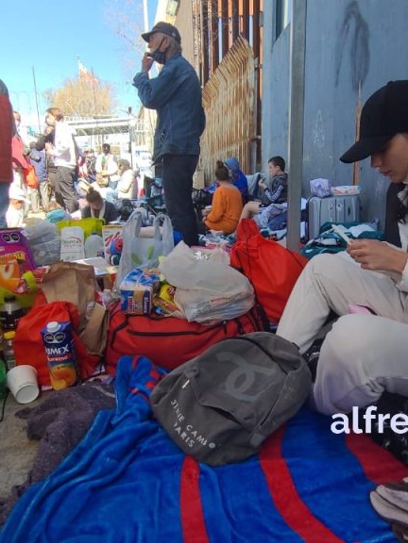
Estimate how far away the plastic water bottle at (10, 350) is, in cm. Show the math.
Endpoints: (7, 331), (9, 371)
Physical size ~ 22.8 cm
Size in the image = sqrt((9 - 7)**2 + (371 - 331)**2) = 40 px
Focal length ~ 450 px
Depth = focal length * physical size / size in the image = 450 * 22.8 / 40 = 256.5 cm
